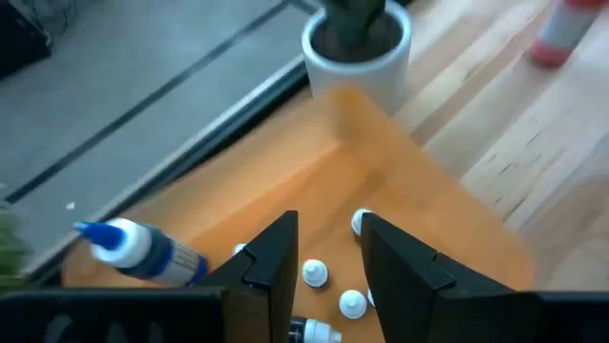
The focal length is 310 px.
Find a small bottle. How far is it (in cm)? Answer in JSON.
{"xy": [131, 246], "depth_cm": 18.1}
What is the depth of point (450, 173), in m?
0.267
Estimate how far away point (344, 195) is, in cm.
27.1
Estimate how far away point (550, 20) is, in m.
0.282
